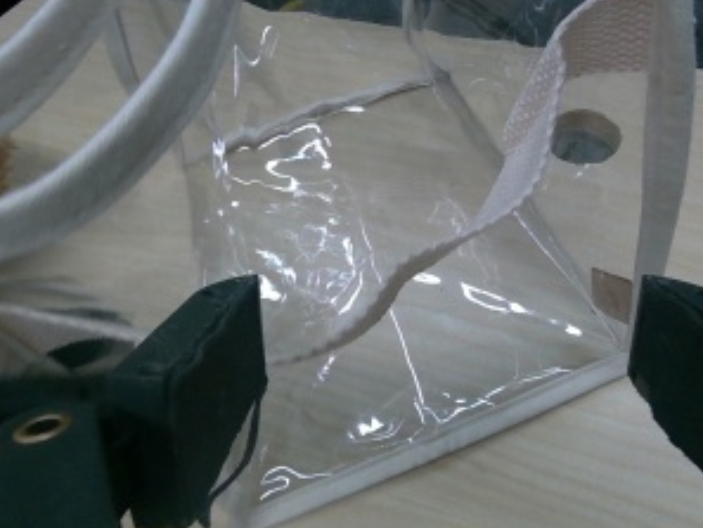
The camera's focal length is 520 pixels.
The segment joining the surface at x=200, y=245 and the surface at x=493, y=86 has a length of 227 mm.
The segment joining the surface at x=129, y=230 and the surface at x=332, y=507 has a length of 219 mm.
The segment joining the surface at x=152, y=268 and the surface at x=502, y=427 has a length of 222 mm.
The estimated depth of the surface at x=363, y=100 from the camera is 374 mm.
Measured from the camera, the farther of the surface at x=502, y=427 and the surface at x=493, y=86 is the surface at x=493, y=86.
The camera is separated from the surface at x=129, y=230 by 344 mm.
